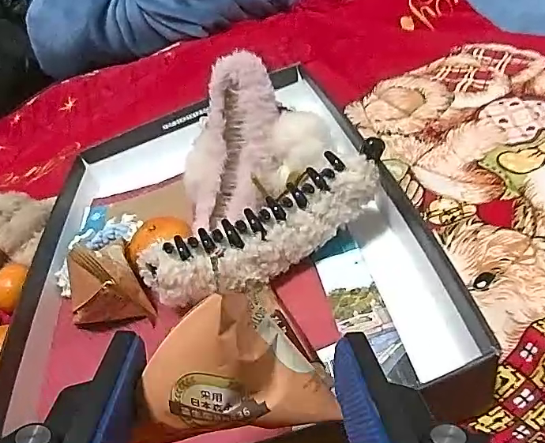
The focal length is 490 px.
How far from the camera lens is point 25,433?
0.238 feet

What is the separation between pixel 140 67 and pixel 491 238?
537 millimetres

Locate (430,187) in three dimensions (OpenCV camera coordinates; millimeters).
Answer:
(91, -19, 269)

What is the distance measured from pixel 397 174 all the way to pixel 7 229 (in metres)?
0.272

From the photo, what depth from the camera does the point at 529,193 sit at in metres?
0.231

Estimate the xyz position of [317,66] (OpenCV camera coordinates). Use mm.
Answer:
(45, -152, 461)

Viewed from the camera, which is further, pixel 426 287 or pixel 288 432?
pixel 426 287

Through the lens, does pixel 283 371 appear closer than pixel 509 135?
Yes

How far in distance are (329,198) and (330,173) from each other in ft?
0.040

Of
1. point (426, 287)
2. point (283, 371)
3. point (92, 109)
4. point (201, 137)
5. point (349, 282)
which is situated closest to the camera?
point (283, 371)

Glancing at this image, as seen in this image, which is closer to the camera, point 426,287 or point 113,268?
point 426,287

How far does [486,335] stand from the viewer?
0.477 ft

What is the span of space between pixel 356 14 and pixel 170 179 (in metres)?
0.297

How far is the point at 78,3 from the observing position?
28.38 inches

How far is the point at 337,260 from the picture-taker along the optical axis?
24.1 cm

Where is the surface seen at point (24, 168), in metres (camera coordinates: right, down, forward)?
(-0.311, -0.067, 0.552)

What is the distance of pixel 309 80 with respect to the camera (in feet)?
1.235

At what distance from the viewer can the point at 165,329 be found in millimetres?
243

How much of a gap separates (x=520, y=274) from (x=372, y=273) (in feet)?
0.233

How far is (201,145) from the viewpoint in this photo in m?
0.292

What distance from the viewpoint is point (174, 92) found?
0.547 m

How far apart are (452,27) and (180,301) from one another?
15.49 inches

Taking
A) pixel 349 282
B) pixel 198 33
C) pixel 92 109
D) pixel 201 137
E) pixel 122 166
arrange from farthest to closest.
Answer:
pixel 198 33 > pixel 92 109 > pixel 122 166 > pixel 201 137 > pixel 349 282
